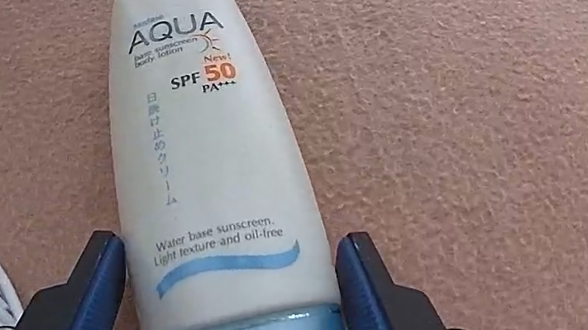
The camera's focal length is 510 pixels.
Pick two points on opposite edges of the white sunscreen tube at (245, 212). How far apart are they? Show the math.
Physical size ≈ 4.5 cm
Edges: (124, 240), (313, 197)
Size in pixels = √((313 − 124)² + (240 − 197)²) = 194 px
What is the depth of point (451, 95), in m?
0.150
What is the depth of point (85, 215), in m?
0.141
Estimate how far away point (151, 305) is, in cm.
10.3
